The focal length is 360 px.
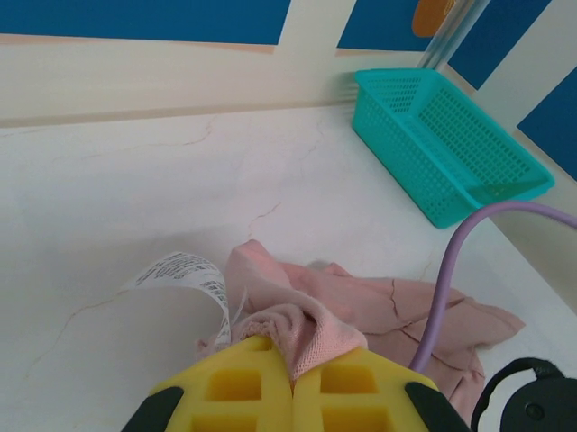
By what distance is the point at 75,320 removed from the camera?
357 mm

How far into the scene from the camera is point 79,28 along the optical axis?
1.395 ft

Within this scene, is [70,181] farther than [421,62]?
No

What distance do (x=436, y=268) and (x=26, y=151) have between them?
608 millimetres

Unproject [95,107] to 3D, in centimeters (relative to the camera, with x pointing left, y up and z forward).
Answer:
(28.3, 15.8, 51.3)

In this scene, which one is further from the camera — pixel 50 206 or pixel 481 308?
pixel 481 308

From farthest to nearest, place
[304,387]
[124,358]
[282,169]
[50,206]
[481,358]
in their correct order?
[282,169], [481,358], [50,206], [124,358], [304,387]

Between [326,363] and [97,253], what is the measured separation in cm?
40.5

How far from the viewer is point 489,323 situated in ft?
1.611

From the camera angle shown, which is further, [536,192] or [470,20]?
[470,20]

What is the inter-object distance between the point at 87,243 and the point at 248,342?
398 millimetres

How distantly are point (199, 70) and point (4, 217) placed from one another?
328 mm

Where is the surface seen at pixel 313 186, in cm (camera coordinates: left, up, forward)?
(-4.0, 4.7, 58.5)

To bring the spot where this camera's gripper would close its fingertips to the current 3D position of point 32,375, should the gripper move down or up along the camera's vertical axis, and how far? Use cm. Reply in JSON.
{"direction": "down", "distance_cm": 11.2}

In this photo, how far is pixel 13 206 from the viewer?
409 mm

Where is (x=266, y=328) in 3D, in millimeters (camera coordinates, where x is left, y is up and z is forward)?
(5, -27, 85)

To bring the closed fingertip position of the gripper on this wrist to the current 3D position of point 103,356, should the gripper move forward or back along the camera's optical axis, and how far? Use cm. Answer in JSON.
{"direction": "forward", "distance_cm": 25.2}

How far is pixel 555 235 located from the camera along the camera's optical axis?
65.7 centimetres

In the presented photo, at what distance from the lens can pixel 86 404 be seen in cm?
31.9

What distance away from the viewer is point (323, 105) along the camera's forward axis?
2.445ft

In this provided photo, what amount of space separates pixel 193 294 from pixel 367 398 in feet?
1.243

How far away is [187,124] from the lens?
58.2cm

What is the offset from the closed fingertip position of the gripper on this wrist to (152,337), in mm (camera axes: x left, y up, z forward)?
(145, -93, 278)

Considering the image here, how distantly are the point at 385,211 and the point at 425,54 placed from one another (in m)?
0.407

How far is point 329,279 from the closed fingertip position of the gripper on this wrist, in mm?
375

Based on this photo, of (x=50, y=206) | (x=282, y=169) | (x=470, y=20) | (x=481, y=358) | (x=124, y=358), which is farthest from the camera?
(x=470, y=20)

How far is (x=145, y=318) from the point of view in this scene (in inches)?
14.97
